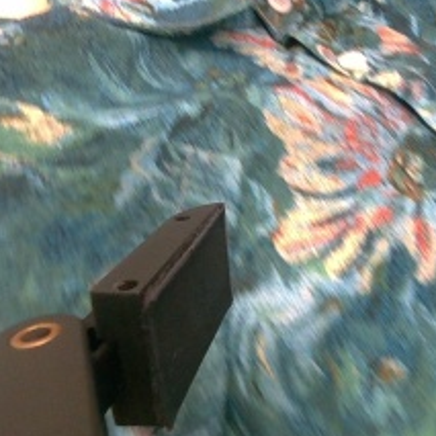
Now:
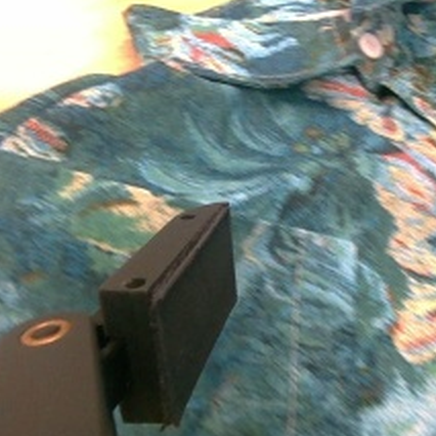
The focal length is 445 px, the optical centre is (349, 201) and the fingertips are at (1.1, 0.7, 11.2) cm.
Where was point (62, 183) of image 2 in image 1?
out of view
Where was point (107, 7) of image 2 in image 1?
out of view
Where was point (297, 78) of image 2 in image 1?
[201, 27]
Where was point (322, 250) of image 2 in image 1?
[208, 165]
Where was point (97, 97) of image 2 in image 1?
out of view
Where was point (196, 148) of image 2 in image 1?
[100, 85]
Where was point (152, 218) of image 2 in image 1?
[42, 131]
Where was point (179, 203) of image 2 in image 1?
[68, 120]
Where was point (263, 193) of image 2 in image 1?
[154, 116]
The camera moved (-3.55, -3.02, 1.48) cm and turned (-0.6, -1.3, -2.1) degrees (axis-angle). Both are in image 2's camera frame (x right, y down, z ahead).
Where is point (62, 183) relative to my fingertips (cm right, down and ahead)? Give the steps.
Match in image 1: out of view, so can't triangulate
Estimated depth ≈ 11.5 cm
Right of the camera = (x - centre x) * depth / focal length = (62 - 349) * 11.5 / 445 = -7.4 cm
Down from the camera = (y - centre y) * depth / focal length = (183 - 201) * 11.5 / 445 = -0.5 cm
Offset = (right, down, depth) - fingertips = (-7.4, -0.5, 11.5) - (1.1, 0.7, 11.2) = (-8.5, -1.2, 0.3) cm
Is that point where the fingertips would close? no
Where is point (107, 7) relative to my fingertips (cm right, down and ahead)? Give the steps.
Match in image 1: out of view, so can't triangulate
Estimated depth ≈ 20.2 cm
Right of the camera = (x - centre x) * depth / focal length = (107 - 349) * 20.2 / 445 = -11.0 cm
Down from the camera = (y - centre y) * depth / focal length = (7 - 201) * 20.2 / 445 = -8.8 cm
Offset = (right, down, depth) - fingertips = (-11.0, -8.8, 20.2) - (1.1, 0.7, 11.2) = (-12.1, -9.5, 9.0) cm
Is that point where the fingertips would close? no
